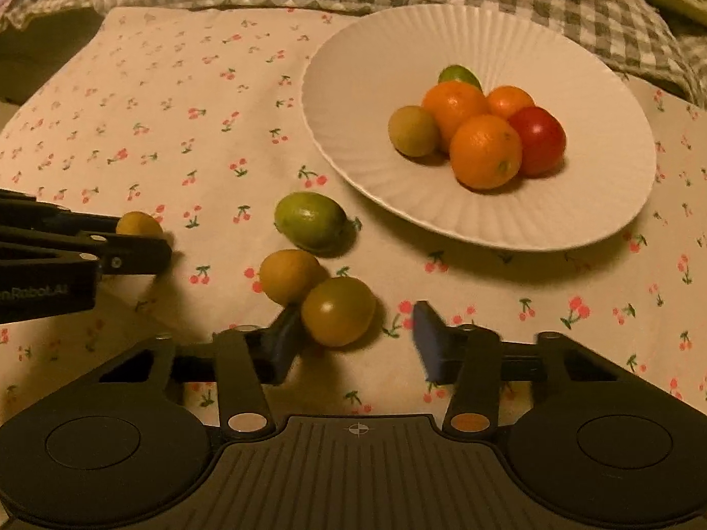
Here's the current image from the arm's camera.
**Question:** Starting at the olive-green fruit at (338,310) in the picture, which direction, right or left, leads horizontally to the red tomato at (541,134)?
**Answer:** right

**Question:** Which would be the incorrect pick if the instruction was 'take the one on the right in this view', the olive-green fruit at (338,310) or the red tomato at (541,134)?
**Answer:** the olive-green fruit

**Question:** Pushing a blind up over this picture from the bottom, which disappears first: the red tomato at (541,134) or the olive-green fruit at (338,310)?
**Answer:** the olive-green fruit

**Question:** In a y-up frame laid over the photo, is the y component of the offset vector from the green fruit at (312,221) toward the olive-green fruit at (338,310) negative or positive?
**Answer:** negative

